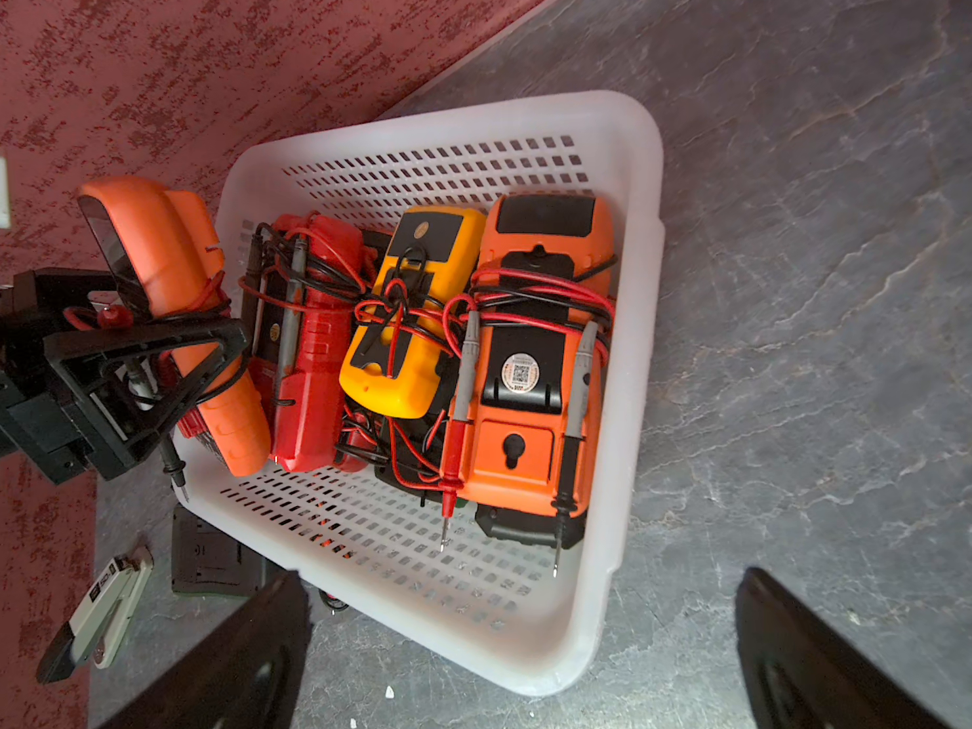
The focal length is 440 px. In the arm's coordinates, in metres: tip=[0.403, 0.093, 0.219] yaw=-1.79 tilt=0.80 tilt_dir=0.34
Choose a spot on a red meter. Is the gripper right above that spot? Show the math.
Red meter: pixel (307, 369)
Going straight down, the gripper lands at: (677, 494)
Error right in the image: about -0.221 m
Error up in the image: about 0.073 m
Image right, in the arm's axes = (cos(yaw), sin(yaw)) = (cos(-1.79), sin(-1.79)) = (-0.217, -0.976)
Image up, in the arm's axes = (-sin(yaw), cos(yaw)) = (0.976, -0.217)
Move = error right * image right + error up * image up = -0.221 * (-0.217, -0.976) + 0.073 * (0.976, -0.217) = (0.119, 0.200) m
Target = tip + move = (0.403, 0.093) + (0.119, 0.200) = (0.522, 0.293) m
Distance to move = sqrt(0.119^2 + 0.200^2) = 0.233 m
Lined up (within 0.02 m)? 0.233 >= 0.02, so no
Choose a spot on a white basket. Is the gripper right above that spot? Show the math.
White basket: pixel (628, 369)
Going straight down, the gripper lands at: (677, 494)
Error right in the image: about 0.001 m
Error up in the image: about 0.059 m
Image right, in the arm's axes = (cos(yaw), sin(yaw)) = (cos(-1.79), sin(-1.79)) = (-0.217, -0.976)
Image up, in the arm's axes = (-sin(yaw), cos(yaw)) = (0.976, -0.217)
Move = error right * image right + error up * image up = 0.001 * (-0.217, -0.976) + 0.059 * (0.976, -0.217) = (0.057, -0.014) m
Target = tip + move = (0.403, 0.093) + (0.057, -0.014) = (0.460, 0.079) m
Distance to move = sqrt(0.057^2 + (-0.014)^2) = 0.059 m
Lined up (within 0.02 m)? 0.059 >= 0.02, so no
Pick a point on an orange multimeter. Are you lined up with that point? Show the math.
Orange multimeter: pixel (166, 234)
Going straight down, the gripper lands at: (677, 494)
Error right in the image: about -0.225 m
Error up in the image: about 0.130 m
Image right, in the arm's axes = (cos(yaw), sin(yaw)) = (cos(-1.79), sin(-1.79)) = (-0.217, -0.976)
Image up, in the arm's axes = (-sin(yaw), cos(yaw)) = (0.976, -0.217)
Move = error right * image right + error up * image up = -0.225 * (-0.217, -0.976) + 0.130 * (0.976, -0.217) = (0.176, 0.191) m
Target = tip + move = (0.403, 0.093) + (0.176, 0.191) = (0.579, 0.284) m
Distance to move = sqrt(0.176^2 + 0.191^2) = 0.260 m
Lined up (within 0.02 m)? 0.260 >= 0.02, so no
